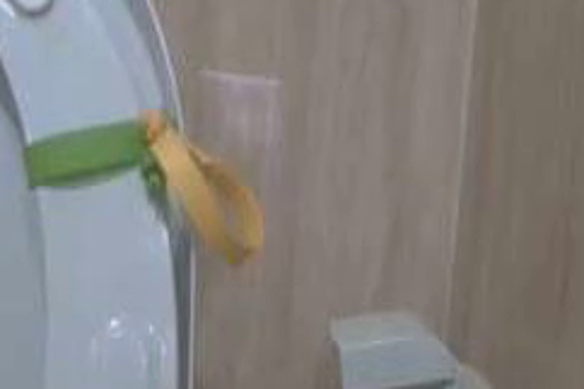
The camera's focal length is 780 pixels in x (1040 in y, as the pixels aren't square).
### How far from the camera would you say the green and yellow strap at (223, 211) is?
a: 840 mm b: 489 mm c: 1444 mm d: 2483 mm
b: 489 mm

